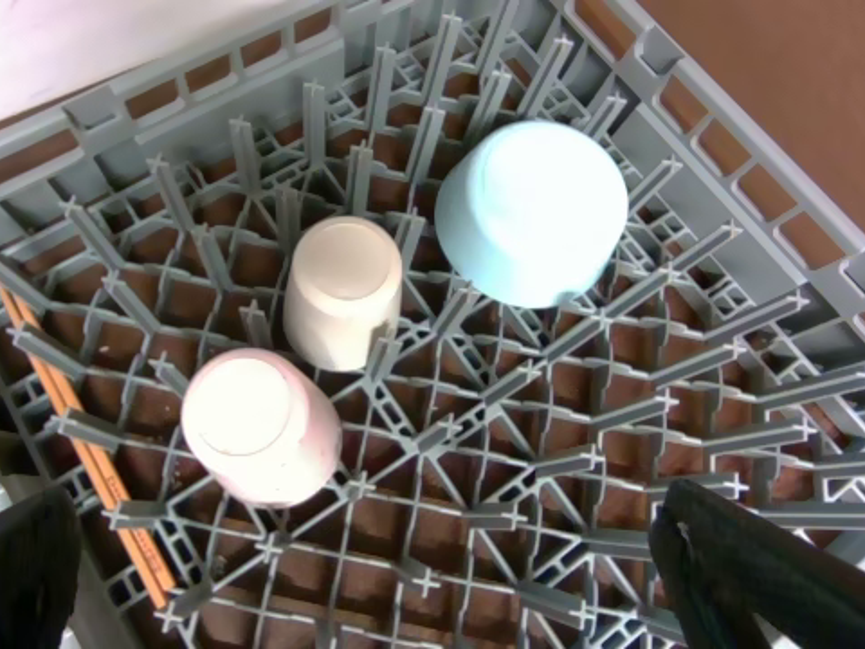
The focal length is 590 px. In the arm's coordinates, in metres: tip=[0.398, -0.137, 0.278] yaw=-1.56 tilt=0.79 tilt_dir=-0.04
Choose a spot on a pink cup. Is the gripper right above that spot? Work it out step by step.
Pink cup: at (258, 424)
Going straight down, the gripper lands at: (333, 542)
Offset right in the image ≈ -0.034 m
Offset up in the image ≈ 0.047 m
Image right, in the arm's axes = (cos(yaw), sin(yaw)) = (cos(-1.56), sin(-1.56)) = (0.011, -1.000)
Image up, in the arm's axes = (-sin(yaw), cos(yaw)) = (1.000, 0.011)
Move = offset right × image right + offset up × image up = -0.034 × (0.011, -1.000) + 0.047 × (1.000, 0.011) = (0.047, 0.035) m
New position = tip + move = (0.398, -0.137) + (0.047, 0.035) = (0.445, -0.102) m
Length of the move = √(0.047² + 0.035²) = 0.059 m
Lined up (within 0.02 m)? 0.059 ≥ 0.02, so no
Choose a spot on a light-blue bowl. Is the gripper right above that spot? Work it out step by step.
Light-blue bowl: at (528, 208)
Going straight down, the gripper lands at: (333, 542)
Offset right in the image ≈ 0.106 m
Offset up in the image ≈ 0.180 m
Image right, in the arm's axes = (cos(yaw), sin(yaw)) = (cos(-1.56), sin(-1.56)) = (0.011, -1.000)
Image up, in the arm's axes = (-sin(yaw), cos(yaw)) = (1.000, 0.011)
Move = offset right × image right + offset up × image up = 0.106 × (0.011, -1.000) + 0.180 × (1.000, 0.011) = (0.181, -0.104) m
New position = tip + move = (0.398, -0.137) + (0.181, -0.104) = (0.579, -0.241) m
Length of the move = √(0.181² + (-0.104)²) = 0.209 m
Lined up (within 0.02 m)? 0.209 ≥ 0.02, so no
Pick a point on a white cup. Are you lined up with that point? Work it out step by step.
White cup: at (341, 291)
Going straight down, the gripper lands at: (333, 542)
Offset right in the image ≈ -0.001 m
Offset up in the image ≈ 0.119 m
Image right, in the arm's axes = (cos(yaw), sin(yaw)) = (cos(-1.56), sin(-1.56)) = (0.011, -1.000)
Image up, in the arm's axes = (-sin(yaw), cos(yaw)) = (1.000, 0.011)
Move = offset right × image right + offset up × image up = -0.001 × (0.011, -1.000) + 0.119 × (1.000, 0.011) = (0.119, 0.002) m
New position = tip + move = (0.398, -0.137) + (0.119, 0.002) = (0.517, -0.135) m
Length of the move = √(0.119² + 0.002²) = 0.119 m
Lined up (within 0.02 m)? 0.119 ≥ 0.02, so no
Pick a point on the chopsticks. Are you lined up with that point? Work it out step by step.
Chopsticks: at (103, 476)
Going straight down, the gripper lands at: (333, 542)
Offset right in the image ≈ -0.136 m
Offset up in the image ≈ 0.034 m
Image right, in the arm's axes = (cos(yaw), sin(yaw)) = (cos(-1.56), sin(-1.56)) = (0.011, -1.000)
Image up, in the arm's axes = (-sin(yaw), cos(yaw)) = (1.000, 0.011)
Move = offset right × image right + offset up × image up = -0.136 × (0.011, -1.000) + 0.034 × (1.000, 0.011) = (0.033, 0.136) m
New position = tip + move = (0.398, -0.137) + (0.033, 0.136) = (0.431, -0.001) m
Length of the move = √(0.033² + 0.136²) = 0.140 m
Lined up (within 0.02 m)? 0.140 ≥ 0.02, so no
